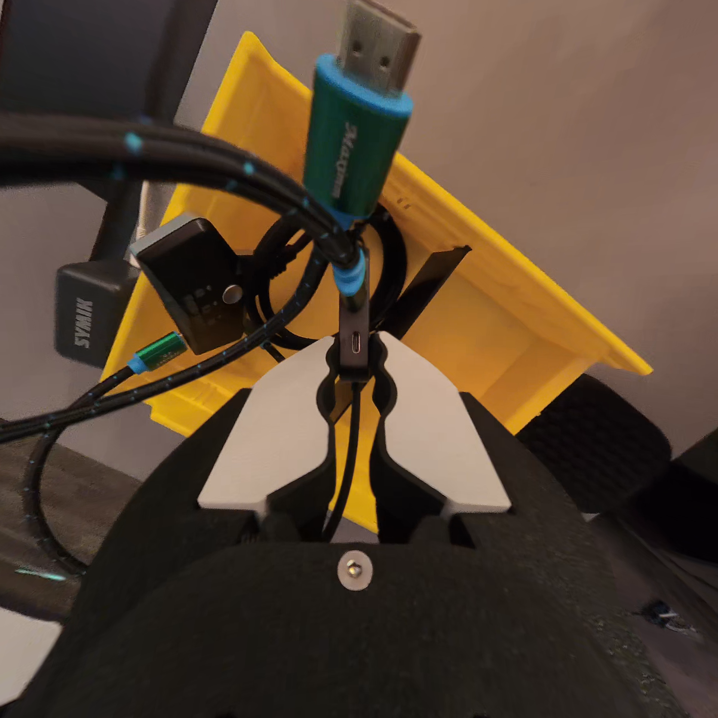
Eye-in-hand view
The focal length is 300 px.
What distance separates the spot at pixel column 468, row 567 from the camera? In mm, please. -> 50 mm
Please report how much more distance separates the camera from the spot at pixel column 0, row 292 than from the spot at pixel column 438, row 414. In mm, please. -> 185 mm
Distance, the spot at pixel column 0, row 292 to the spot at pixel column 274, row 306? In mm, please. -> 248 mm
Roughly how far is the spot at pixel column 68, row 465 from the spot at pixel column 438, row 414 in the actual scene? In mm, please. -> 1786 mm
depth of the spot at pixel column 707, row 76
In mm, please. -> 210 mm
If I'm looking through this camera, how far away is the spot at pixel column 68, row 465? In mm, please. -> 1279 mm
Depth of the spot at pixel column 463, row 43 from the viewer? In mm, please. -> 205 mm
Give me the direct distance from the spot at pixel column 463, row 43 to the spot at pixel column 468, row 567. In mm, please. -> 298 mm
